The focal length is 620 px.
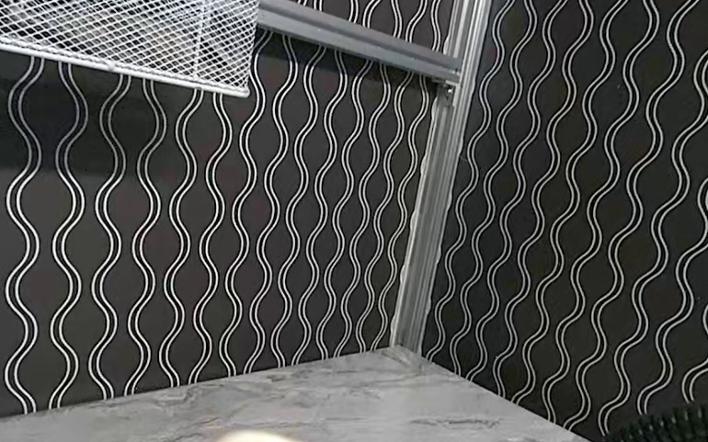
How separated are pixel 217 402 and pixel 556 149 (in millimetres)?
539

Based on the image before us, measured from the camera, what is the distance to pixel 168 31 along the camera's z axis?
1.630 ft

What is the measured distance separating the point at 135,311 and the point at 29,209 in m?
0.151

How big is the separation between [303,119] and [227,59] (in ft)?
0.834

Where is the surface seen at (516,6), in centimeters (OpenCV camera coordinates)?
(22.4, -27.1, 91.4)

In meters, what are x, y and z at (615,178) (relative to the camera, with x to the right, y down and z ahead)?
(0.325, -0.045, 0.793)

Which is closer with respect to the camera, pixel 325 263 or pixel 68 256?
pixel 68 256

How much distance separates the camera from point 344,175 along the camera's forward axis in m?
0.860

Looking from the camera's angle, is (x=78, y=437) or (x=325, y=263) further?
(x=325, y=263)

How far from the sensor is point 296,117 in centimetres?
78.5

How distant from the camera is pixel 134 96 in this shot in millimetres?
637

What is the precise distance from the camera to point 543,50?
0.876 meters

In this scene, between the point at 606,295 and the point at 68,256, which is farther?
the point at 606,295

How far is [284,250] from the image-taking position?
2.644 feet

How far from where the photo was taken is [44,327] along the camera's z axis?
0.603 m

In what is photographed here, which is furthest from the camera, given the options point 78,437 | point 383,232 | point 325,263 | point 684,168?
point 383,232

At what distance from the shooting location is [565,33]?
0.855 m

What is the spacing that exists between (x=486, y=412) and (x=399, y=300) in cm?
26.8

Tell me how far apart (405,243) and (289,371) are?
0.296m

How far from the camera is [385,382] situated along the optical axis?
80.3cm

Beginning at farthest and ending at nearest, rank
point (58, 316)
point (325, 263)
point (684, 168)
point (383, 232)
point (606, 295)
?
1. point (383, 232)
2. point (325, 263)
3. point (606, 295)
4. point (684, 168)
5. point (58, 316)

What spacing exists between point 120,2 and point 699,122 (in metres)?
0.616

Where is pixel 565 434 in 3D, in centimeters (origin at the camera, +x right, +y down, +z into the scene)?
(26.0, 24.8, 74.1)
